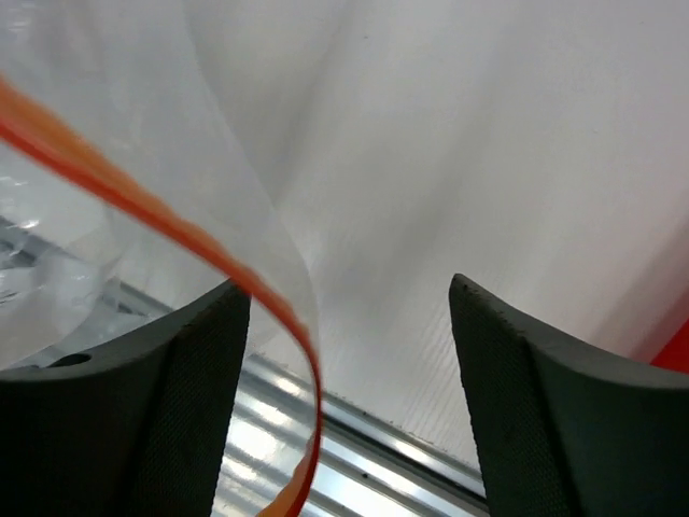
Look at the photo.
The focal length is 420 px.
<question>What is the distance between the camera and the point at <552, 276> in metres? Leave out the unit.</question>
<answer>0.294</answer>
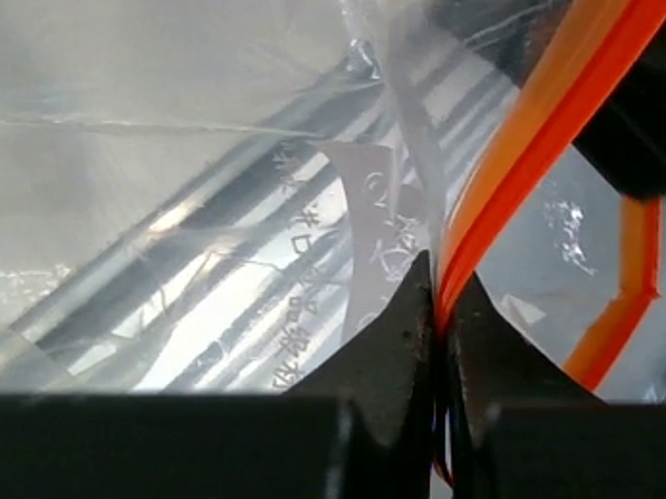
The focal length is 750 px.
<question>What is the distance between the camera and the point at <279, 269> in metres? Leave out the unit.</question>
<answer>0.371</answer>
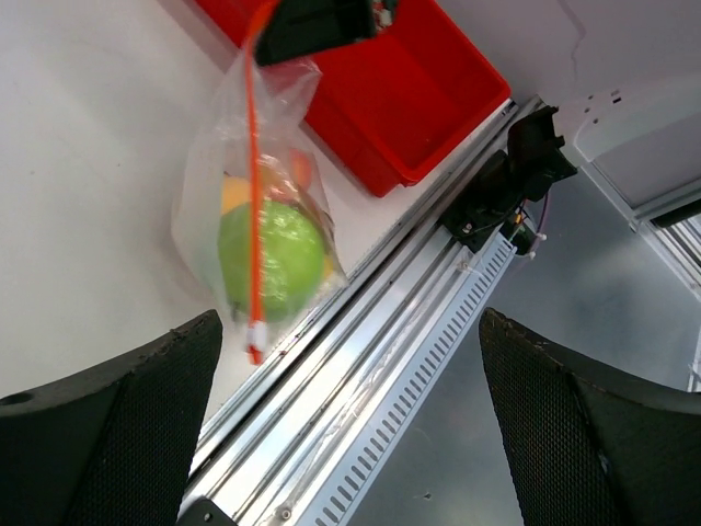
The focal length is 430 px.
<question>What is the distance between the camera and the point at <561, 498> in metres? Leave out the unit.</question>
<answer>0.093</answer>
